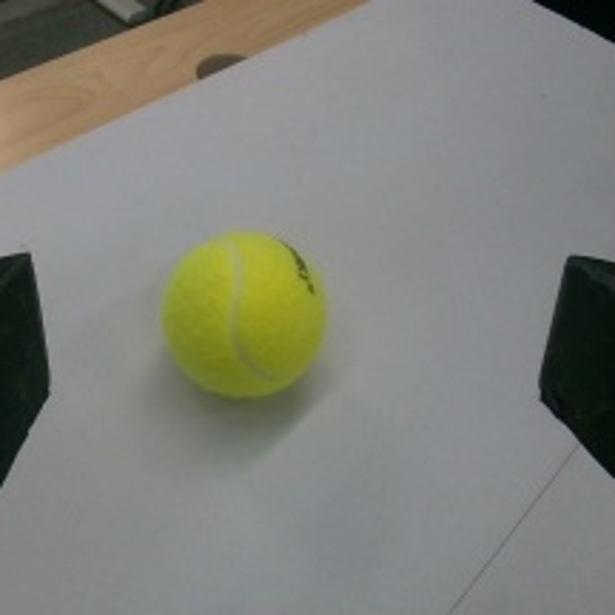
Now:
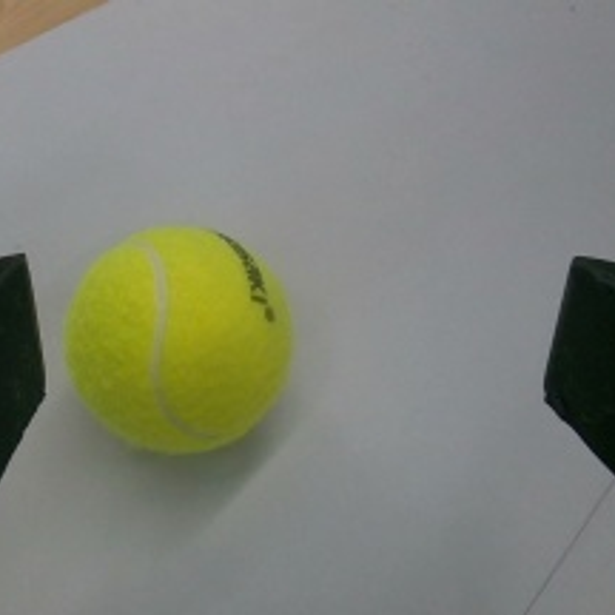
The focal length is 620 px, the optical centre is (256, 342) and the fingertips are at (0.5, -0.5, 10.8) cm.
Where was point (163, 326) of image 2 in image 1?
[238, 289]
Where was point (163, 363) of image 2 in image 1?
[238, 315]
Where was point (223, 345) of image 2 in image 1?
[280, 304]
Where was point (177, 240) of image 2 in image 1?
[247, 236]
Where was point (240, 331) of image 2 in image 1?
[292, 295]
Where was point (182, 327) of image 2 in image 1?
[252, 290]
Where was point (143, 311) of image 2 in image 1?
[224, 280]
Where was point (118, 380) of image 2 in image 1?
[205, 328]
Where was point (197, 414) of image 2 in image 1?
[261, 354]
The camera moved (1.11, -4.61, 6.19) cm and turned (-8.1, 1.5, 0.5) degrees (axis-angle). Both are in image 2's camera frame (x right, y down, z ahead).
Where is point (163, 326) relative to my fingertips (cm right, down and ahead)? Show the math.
Same point in image 1: (238, 289)
Lens distortion: small
Corrected for the turn = (238, 289) rotated by (8.1, -1.5, -0.5) degrees = (220, 199)
Shift in y = 199 - 326 = -127 px
Pixels from centre = 199 - 342 = -143 px
Depth = (focal length · move down - pixels from centre · move ahead) / shift = (620 · (-4.61) - (-143) · 6.19) / (-127) = (-2858.2 - (-885.17)) / (-127) = -1973.03 / (-127) = 15.5 cm
Right of the camera = (x - centre x) · depth / focal length = (163 - 256) · 15.5 / 620 = -2.3 cm
Down from the camera = (y - centre y) · depth / focal length = (326 - 342) · 15.5 / 620 = -0.4 cm
Offset = (right, down, depth) - fingertips = (-2.3, -0.4, 15.5) - (0.5, -0.5, 10.8) = (-2.8, 0.1, 4.7) cm
Between the fingers? no
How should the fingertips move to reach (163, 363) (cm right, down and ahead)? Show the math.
Same point in image 1: (238, 315)
Lens distortion: small
Corrected for the turn = (238, 315) rotated by (8.1, -1.5, -0.5) degrees = (221, 226)
Shift in y = 226 - 363 = -137 px
Pixels from centre = 226 - 342 = -116 px
Depth = (focal length · move down - pixels from centre · move ahead) / shift = (620 · (-4.61) - (-116) · 6.19) / (-137) = (-2858.2 - (-718.04)) / (-137) = -2140.16 / (-137) = 15.6 cm
Right of the camera = (x - centre x) · depth / focal length = (163 - 256) · 15.6 / 620 = -2.3 cm
Down from the camera = (y - centre y) · depth / focal length = (363 - 342) · 15.6 / 620 = 0.5 cm
Offset = (right, down, depth) - fingertips = (-2.3, 0.5, 15.6) - (0.5, -0.5, 10.8) = (-2.8, 1.0, 4.8) cm
Between the fingers? no
